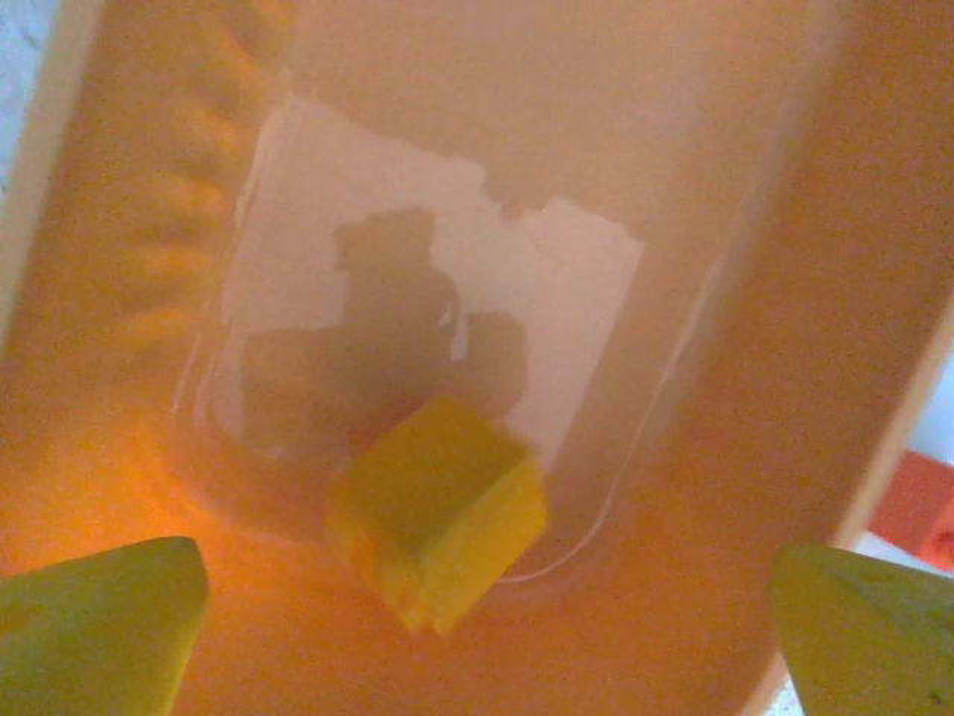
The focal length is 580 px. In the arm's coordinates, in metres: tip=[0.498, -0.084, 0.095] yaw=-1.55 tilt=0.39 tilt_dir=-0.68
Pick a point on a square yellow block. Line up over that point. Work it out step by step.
Square yellow block: pixel (438, 507)
Where the gripper would land: (441, 481)
Error right in the picture ≈ -0.001 m
Error up in the picture ≈ -0.004 m
Picture right, in the arm's axes = (cos(yaw), sin(yaw)) = (cos(-1.55), sin(-1.55)) = (0.021, -1.000)
Picture up, in the arm's axes = (-sin(yaw), cos(yaw)) = (1.000, 0.021)
Move = error right × picture right + error up × picture up = -0.001 × (0.021, -1.000) + (-0.004) × (1.000, 0.021) = (-0.004, 0.001) m
Goal = tip + move = (0.498, -0.084) + (-0.004, 0.001) = (0.494, -0.083) m
Distance to move = √((-0.004)² + 0.001²) = 0.004 m
Lined up to begin with (within 0.02 m)? 0.004 < 0.02, so yes
